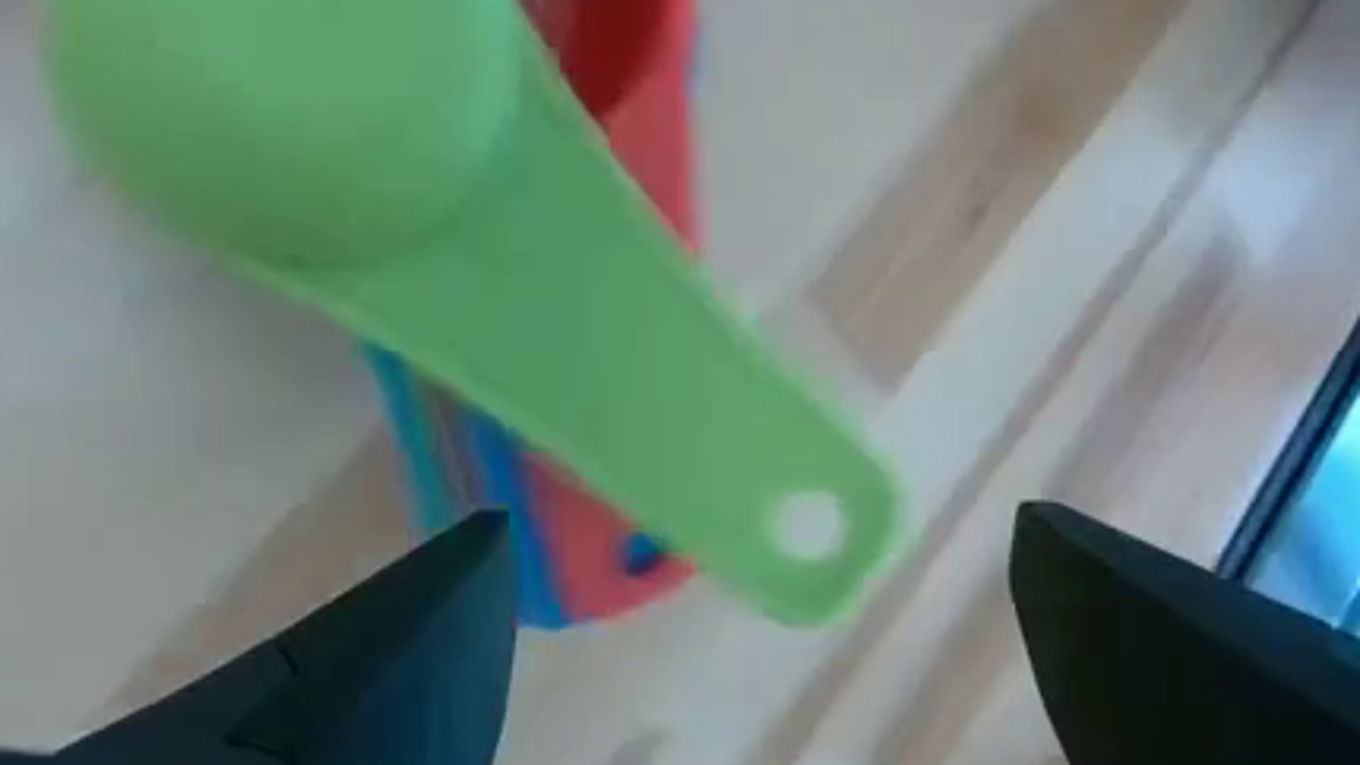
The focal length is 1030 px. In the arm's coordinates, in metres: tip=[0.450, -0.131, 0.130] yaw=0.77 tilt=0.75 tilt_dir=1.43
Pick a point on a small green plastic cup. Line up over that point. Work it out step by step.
Small green plastic cup: at (283, 64)
Where the gripper would land: (380, 511)
Gap right in the picture ≈ -0.046 m
Gap up in the picture ≈ 0.049 m
Picture right, in the arm's axes = (cos(yaw), sin(yaw)) = (cos(0.77), sin(0.77)) = (0.718, 0.696)
Picture up, in the arm's axes = (-sin(yaw), cos(yaw)) = (-0.696, 0.718)
Move = gap right * picture right + gap up * picture up = -0.046 * (0.718, 0.696) + 0.049 * (-0.696, 0.718) = (-0.067, 0.003) m
Goal = tip + move = (0.450, -0.131) + (-0.067, 0.003) = (0.383, -0.128) m
Length of the move = sqrt((-0.067)^2 + 0.003^2) = 0.067 m
Lined up before moving (within 0.02 m)? 0.067 >= 0.02, so no
